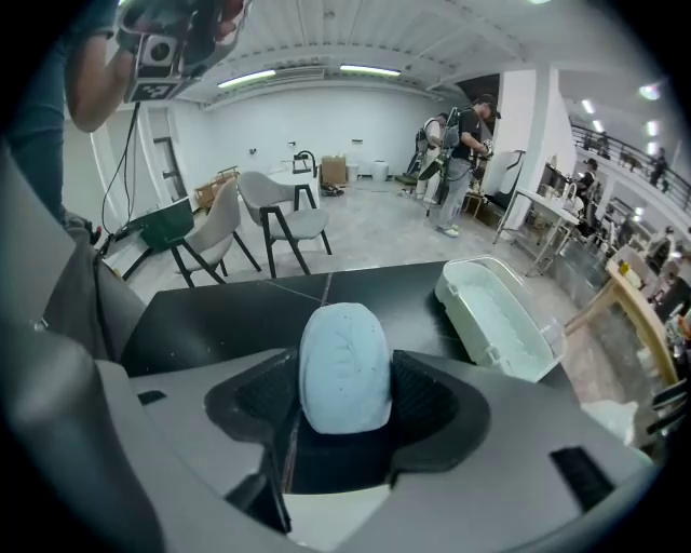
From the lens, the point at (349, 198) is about 2.80 metres away.
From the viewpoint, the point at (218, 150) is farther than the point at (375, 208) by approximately 0.71 metres.
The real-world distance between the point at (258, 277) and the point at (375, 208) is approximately 1.90 metres.
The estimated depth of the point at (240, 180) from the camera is 0.77 metres.
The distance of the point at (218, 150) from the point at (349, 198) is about 4.06 metres.
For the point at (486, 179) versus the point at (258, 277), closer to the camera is the point at (258, 277).
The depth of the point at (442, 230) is 1.84 metres.
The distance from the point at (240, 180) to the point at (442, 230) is 2.13 metres.
